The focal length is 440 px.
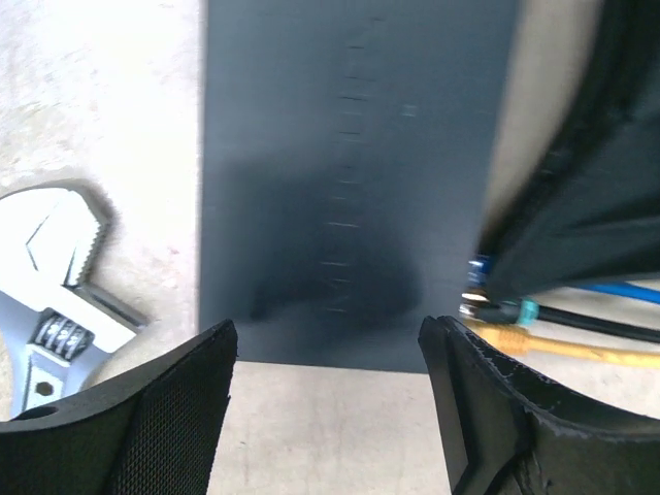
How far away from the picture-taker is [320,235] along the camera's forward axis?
0.519 feet

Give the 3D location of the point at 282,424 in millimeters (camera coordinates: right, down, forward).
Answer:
(-22, 83, 209)

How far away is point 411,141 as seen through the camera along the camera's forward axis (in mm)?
151

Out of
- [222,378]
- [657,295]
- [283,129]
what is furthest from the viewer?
[657,295]

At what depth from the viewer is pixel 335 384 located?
0.671 feet

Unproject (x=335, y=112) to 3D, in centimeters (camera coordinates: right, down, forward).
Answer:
(0.2, -4.5, 14.8)

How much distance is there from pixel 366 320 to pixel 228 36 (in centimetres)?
10.7

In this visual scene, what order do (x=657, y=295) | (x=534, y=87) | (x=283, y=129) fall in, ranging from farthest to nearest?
(x=657, y=295) > (x=534, y=87) > (x=283, y=129)

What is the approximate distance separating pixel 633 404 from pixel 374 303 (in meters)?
0.161

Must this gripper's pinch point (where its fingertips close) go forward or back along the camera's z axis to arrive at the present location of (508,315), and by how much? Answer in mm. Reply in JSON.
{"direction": "forward", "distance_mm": 28}

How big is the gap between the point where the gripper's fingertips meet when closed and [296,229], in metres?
0.036

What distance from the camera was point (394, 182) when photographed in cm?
15.4

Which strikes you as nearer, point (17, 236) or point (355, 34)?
point (355, 34)

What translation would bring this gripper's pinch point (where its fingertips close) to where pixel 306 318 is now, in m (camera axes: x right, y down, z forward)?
(-0.012, 0.001, 0.018)

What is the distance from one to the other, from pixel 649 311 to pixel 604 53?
13.2 centimetres

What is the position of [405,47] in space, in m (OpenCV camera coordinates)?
(0.025, -0.065, 0.143)

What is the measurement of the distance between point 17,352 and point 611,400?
27.1cm

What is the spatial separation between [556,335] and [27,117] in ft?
0.781

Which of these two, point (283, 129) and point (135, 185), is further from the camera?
point (135, 185)

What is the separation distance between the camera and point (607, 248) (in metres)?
0.151

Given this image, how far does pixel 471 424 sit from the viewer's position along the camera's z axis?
97mm

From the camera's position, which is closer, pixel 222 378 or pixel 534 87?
pixel 222 378

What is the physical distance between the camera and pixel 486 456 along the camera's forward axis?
0.087 metres

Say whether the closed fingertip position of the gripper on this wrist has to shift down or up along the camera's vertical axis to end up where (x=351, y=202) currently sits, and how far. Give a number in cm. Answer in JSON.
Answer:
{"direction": "up", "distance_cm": 4.1}

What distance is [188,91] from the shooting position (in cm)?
16.8

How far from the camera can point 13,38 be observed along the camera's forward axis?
16.2cm

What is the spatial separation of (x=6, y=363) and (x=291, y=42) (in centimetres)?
17.5
